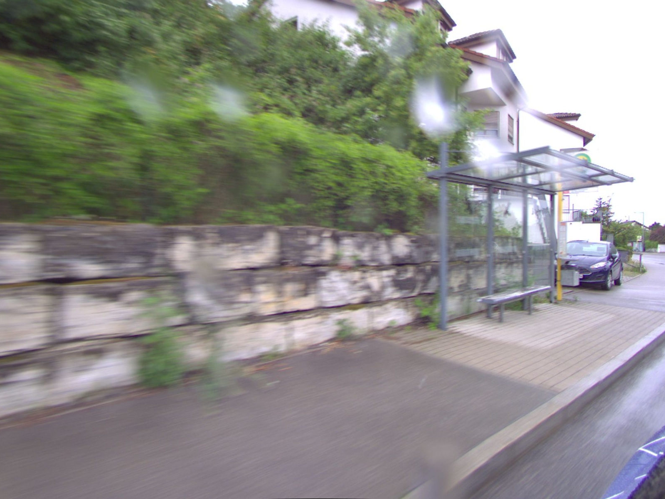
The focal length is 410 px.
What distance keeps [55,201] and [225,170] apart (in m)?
1.85

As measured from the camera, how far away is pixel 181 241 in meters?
4.15

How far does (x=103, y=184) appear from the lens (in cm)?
416

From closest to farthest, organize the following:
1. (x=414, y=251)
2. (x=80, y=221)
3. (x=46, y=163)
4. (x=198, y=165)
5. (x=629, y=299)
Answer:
(x=46, y=163)
(x=80, y=221)
(x=198, y=165)
(x=414, y=251)
(x=629, y=299)

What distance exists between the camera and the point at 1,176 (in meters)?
3.48

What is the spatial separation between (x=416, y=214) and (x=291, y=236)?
320 centimetres

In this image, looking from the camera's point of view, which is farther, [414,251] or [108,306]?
[414,251]

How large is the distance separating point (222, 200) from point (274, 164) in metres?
0.98

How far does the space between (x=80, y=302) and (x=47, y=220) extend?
0.78 m

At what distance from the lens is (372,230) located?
6077 mm

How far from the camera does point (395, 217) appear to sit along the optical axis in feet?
24.4

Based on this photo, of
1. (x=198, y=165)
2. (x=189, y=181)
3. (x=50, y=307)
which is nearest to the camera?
(x=50, y=307)

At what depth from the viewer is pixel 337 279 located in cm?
537

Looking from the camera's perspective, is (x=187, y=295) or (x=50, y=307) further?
(x=187, y=295)

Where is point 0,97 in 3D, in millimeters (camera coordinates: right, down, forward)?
(-2814, -1236, 3411)

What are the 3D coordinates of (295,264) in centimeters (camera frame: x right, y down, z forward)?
(-45, 17, 502)

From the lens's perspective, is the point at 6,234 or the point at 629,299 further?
the point at 629,299

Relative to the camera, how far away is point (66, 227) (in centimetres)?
348

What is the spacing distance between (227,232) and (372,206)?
3.02 metres

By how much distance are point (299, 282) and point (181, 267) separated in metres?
1.39

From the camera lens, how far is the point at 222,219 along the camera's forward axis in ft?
16.7

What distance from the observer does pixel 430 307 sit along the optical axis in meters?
6.64

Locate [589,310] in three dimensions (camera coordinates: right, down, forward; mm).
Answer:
(5099, 1147, 8326)
